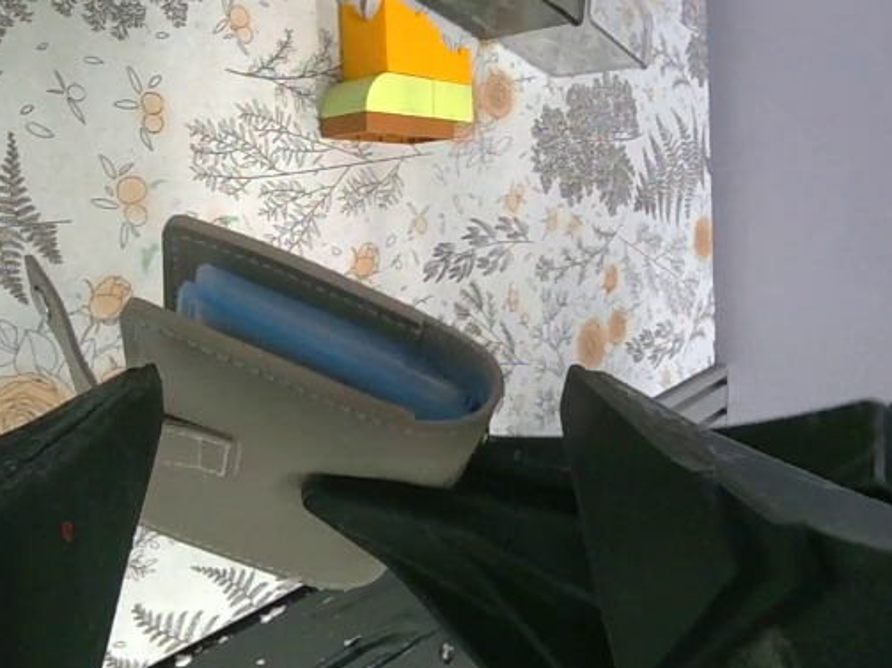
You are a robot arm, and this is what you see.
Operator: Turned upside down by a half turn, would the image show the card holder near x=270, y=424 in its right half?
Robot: Yes
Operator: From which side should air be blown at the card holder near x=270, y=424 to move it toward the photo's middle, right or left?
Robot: Left
